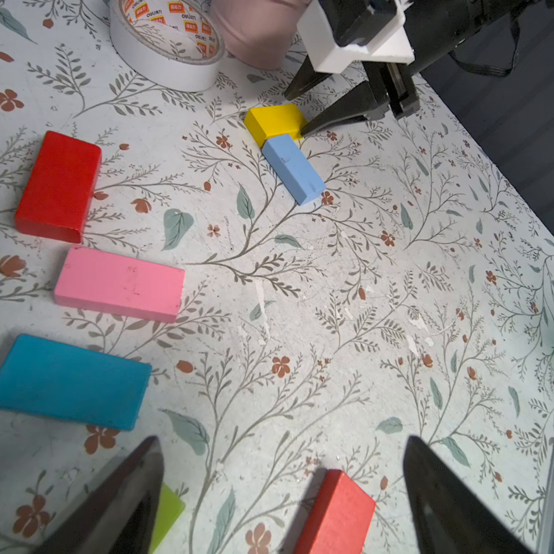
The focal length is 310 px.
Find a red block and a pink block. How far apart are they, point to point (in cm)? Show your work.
Red block: pixel (58, 187), depth ≈ 17.4 cm
Pink block: pixel (119, 284), depth ≈ 16.9 cm
Gap in the image plane ≈ 6.3 cm
Depth gap = 17.4 − 16.9 = 0.5 cm
Total distance = √(gap in the image plane² + depth gap²) = √(6.3² + 0.5²) = 6.3 cm
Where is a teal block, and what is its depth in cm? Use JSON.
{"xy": [66, 381], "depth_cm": 14.1}
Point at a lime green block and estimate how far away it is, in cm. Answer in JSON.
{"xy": [168, 510], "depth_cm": 13.8}
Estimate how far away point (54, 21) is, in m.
0.237
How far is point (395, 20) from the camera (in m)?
0.176
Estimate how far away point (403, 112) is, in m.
0.258
